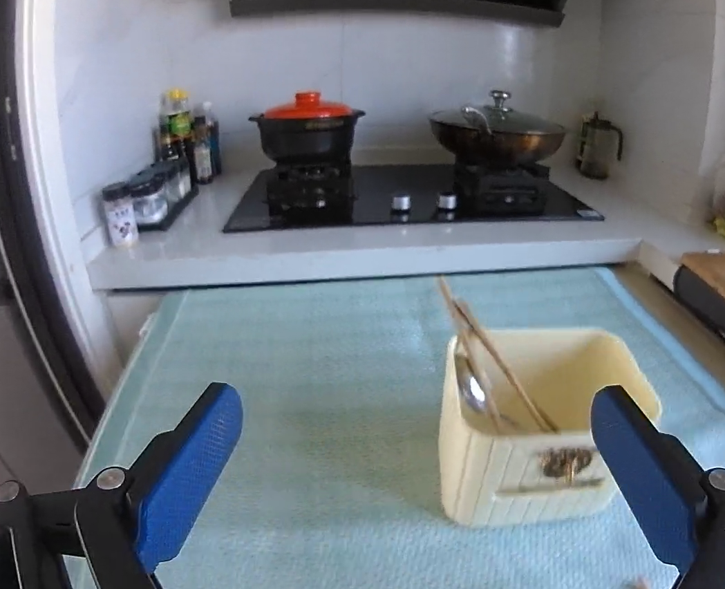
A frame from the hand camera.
[INFO] proximity winner the point at (389, 442) vs the point at (401, 298): the point at (389, 442)
[INFO] far object the point at (679, 297) vs the point at (59, 403): the point at (59, 403)
[INFO] the point at (560, 155) camera distance: 45.1 in
[INFO] greater camera distance (the point at (216, 105), the point at (555, 319)): the point at (216, 105)
[INFO] point-to-point distance the point at (560, 155)–the point at (389, 442): 42.9 in
